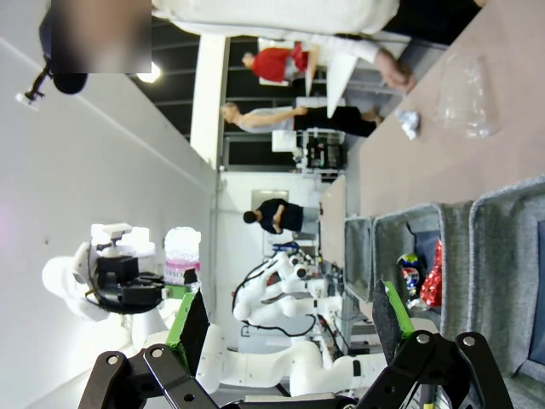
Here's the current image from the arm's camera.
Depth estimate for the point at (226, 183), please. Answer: 603 cm
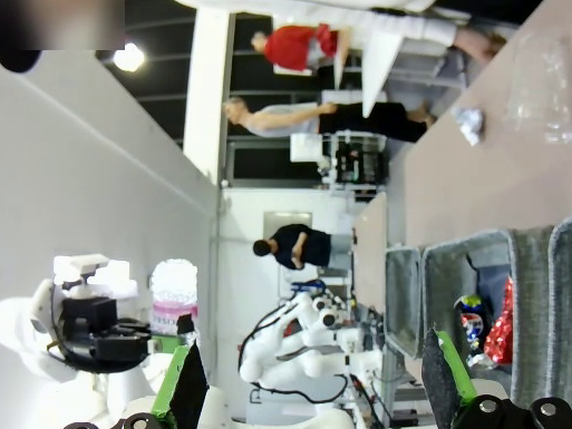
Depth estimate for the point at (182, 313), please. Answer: 48 cm
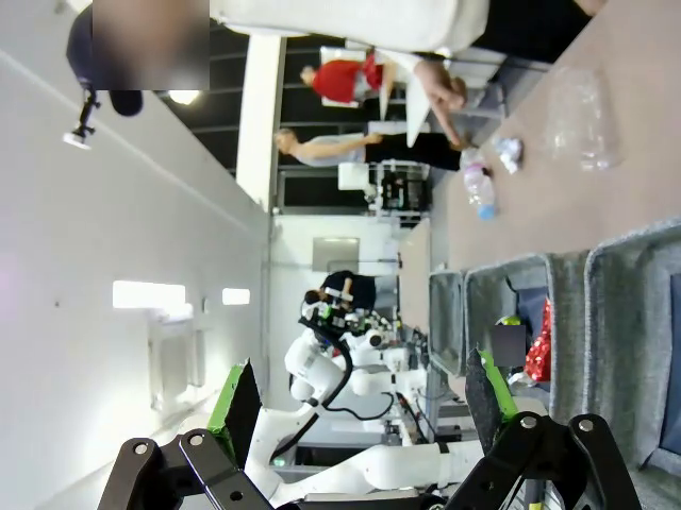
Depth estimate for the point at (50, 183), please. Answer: 157 cm
